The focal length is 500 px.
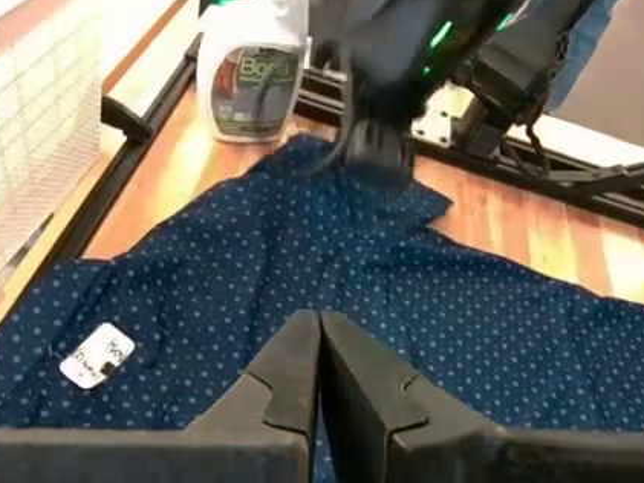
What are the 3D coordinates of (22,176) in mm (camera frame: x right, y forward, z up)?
(-232, 364, 51)

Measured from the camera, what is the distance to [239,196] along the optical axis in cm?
51.1

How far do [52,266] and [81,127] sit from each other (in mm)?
126

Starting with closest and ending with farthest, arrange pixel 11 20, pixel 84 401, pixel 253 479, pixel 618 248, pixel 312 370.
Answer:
pixel 253 479
pixel 312 370
pixel 11 20
pixel 84 401
pixel 618 248

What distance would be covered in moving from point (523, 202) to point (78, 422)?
550 millimetres

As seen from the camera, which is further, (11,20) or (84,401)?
(84,401)

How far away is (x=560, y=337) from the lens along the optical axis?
20.31 inches

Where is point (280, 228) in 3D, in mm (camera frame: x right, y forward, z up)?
(-43, 507, 13)

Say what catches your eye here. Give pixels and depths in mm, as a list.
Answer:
- white label [98, 358]: 367 mm

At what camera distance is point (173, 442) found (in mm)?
34

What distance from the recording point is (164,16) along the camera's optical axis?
683 millimetres

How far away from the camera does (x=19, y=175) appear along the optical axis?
14.13 inches

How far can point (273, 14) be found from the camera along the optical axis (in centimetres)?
47.8

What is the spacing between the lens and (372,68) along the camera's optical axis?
32.2 cm

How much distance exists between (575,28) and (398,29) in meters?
0.31

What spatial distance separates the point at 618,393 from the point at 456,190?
0.887 ft

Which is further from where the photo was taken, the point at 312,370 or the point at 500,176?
the point at 500,176

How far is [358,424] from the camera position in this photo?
0.07m
